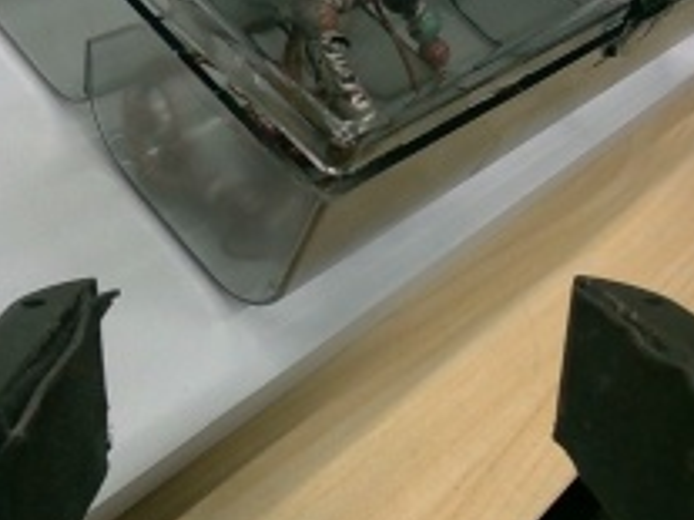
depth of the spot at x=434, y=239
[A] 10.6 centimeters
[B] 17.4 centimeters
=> B
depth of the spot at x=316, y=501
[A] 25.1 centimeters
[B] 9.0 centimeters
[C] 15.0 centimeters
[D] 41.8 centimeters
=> C
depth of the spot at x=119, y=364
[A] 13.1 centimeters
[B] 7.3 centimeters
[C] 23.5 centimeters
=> A
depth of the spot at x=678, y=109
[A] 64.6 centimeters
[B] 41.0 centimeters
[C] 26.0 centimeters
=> C
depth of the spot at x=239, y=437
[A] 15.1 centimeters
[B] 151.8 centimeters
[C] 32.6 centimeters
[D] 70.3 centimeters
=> A
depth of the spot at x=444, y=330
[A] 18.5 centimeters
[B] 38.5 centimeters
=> A
